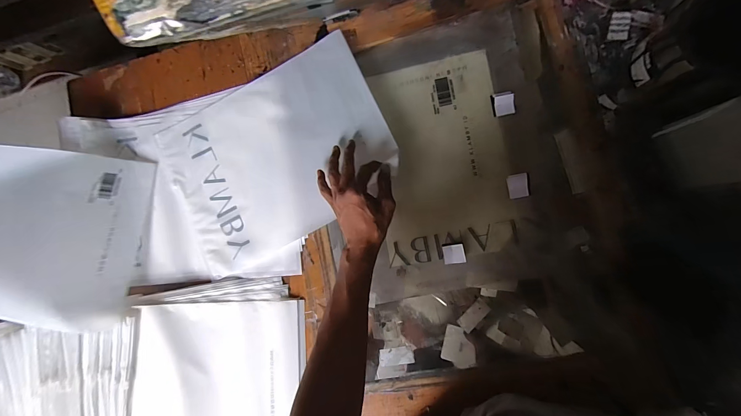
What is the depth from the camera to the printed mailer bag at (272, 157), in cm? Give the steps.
Edge pixels: (148, 269), (389, 128)
Real span across the view ~ 48.5 cm
Apparent span = sqrt((389 - 148)**2 + (269 - 128)**2) = 279 px
Focal length ~ 330 px
Depth = focal length * real span / apparent span = 330 * 48.5 / 279 = 57.4 cm
